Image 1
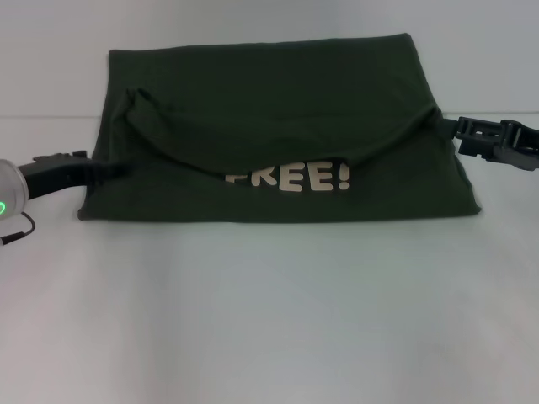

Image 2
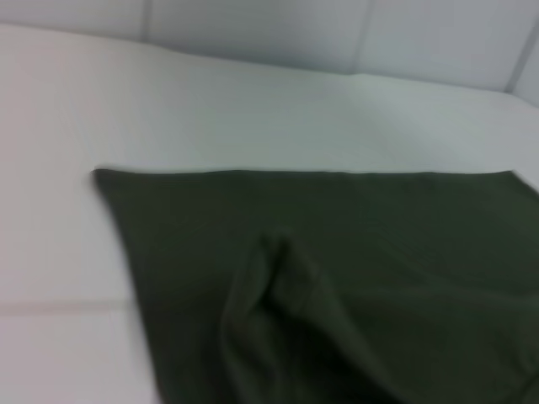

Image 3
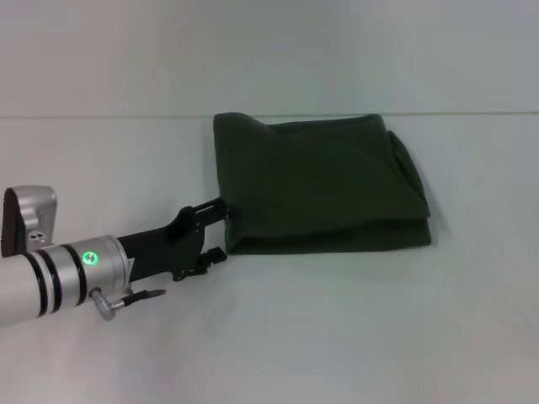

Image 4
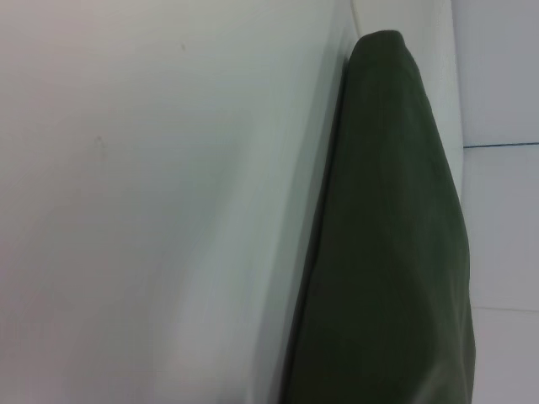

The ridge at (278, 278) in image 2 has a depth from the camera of 0.370 m.
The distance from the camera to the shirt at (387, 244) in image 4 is 0.215 m.
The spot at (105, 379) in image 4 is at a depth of 0.118 m.
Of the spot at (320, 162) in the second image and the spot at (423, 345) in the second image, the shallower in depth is the spot at (423, 345) in the second image.
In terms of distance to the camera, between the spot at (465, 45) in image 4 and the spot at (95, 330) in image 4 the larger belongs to the spot at (465, 45) in image 4.
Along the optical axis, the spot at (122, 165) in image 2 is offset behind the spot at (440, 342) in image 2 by 0.108 m.
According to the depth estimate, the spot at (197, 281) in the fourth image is 0.155 m from the camera.
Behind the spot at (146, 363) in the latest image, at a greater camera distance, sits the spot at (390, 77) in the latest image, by 0.133 m.
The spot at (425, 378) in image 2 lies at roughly 0.327 m from the camera.
